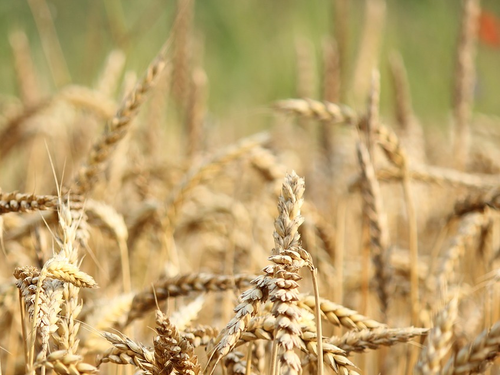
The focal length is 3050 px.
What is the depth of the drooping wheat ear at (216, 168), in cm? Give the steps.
Edges: (164, 223), (266, 132)
Actual size ≈ 7.3 cm
Size in pixels = sqrt((266 - 164)^2 + (223 - 132)^2) = 137 px
Distance from the camera = focal length * actual size / size in pixels = 3050 * 7.3 / 137 = 162.5 cm
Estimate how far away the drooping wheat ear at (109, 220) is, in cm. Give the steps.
Edges: (86, 200), (128, 235)
Actual size ≈ 2.8 cm
Size in pixels = sqrt((128 - 86)^2 + (235 - 200)^2) = 55 px
Distance from the camera = focal length * actual size / size in pixels = 3050 * 2.8 / 55 = 155.3 cm
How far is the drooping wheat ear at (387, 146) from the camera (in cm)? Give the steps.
Edges: (365, 120), (407, 166)
Actual size ≈ 3.3 cm
Size in pixels = sqrt((407 - 365)^2 + (166 - 120)^2) = 62 px
Distance from the camera = focal length * actual size / size in pixels = 3050 * 3.3 / 62 = 162.3 cm
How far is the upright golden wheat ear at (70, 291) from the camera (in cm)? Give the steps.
Edges: (73, 208), (66, 350)
Actual size ≈ 6.8 cm
Size in pixels = sqrt((73 - 66)^2 + (350 - 208)^2) = 142 px
Distance from the camera = focal length * actual size / size in pixels = 3050 * 6.8 / 142 = 146.1 cm
